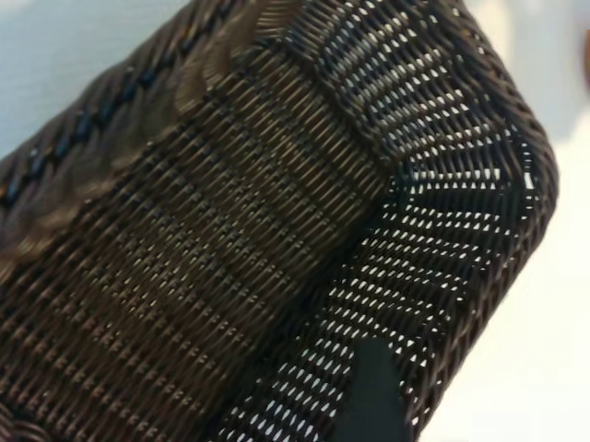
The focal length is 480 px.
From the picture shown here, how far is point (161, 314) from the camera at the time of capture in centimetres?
25.3

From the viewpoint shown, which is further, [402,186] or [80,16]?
[402,186]

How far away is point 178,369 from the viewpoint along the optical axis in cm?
25.8

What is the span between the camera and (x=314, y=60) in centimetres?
27.8

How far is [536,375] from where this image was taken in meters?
0.40

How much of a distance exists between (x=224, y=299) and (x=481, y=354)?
0.702 feet

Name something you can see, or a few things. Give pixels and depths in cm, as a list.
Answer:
- basket (277, 184): 27.8 cm

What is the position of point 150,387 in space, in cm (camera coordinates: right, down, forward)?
(-7.9, 9.4, 25.2)

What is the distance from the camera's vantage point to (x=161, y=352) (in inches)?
9.98

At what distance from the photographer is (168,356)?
0.836ft

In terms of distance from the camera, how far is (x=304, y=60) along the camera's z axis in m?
0.28

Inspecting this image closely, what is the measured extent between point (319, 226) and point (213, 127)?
0.09 m

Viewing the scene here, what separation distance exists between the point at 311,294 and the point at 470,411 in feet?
0.57

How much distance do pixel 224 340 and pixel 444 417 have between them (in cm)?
18.7

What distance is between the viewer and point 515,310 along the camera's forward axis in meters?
0.38

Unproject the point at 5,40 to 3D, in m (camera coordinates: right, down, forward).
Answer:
(-0.134, -0.077, 0.219)

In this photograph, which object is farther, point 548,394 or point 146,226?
point 548,394

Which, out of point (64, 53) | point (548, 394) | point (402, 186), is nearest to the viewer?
point (64, 53)
